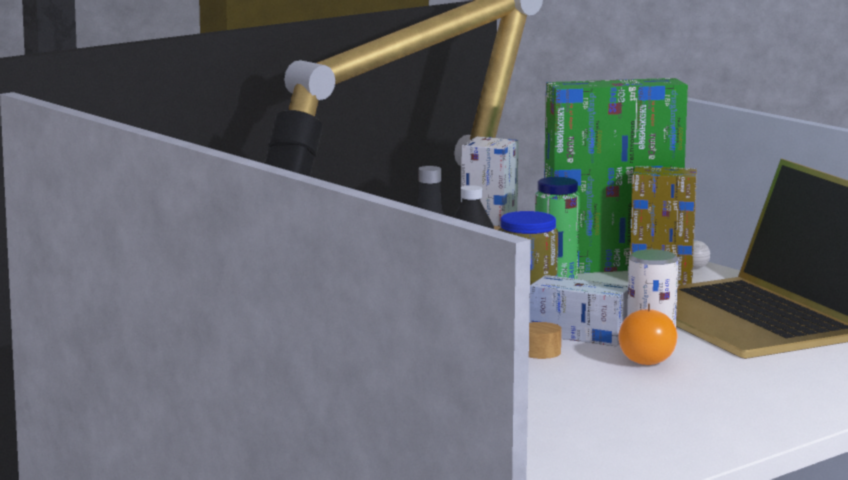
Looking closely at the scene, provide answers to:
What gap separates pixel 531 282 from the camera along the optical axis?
295.5 centimetres

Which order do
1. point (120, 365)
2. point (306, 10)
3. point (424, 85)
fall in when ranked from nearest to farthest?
point (120, 365), point (424, 85), point (306, 10)

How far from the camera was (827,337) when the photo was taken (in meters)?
2.802

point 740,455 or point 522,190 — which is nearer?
point 740,455

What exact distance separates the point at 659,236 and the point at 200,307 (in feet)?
2.802

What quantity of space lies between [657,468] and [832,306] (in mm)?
643

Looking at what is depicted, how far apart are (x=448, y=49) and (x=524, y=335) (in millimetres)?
1443

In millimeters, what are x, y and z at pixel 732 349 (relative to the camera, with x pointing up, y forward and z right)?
(-146, 2765, 412)

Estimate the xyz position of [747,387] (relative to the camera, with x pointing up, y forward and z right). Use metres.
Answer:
(-0.188, 2.635, 0.411)

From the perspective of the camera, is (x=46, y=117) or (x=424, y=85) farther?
(x=424, y=85)

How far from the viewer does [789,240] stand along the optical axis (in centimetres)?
301.3

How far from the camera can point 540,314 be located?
9.297 feet

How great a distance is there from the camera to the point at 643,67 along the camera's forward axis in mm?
6253

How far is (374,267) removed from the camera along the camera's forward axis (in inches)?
87.45

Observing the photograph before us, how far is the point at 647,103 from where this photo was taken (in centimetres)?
310.2

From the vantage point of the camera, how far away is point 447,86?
3471 mm

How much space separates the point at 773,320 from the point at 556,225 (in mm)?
365

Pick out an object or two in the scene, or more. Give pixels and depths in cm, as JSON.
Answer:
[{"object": "cylinder", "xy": [544, 340], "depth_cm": 273.9}, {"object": "laptop", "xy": [781, 274], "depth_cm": 300.9}]
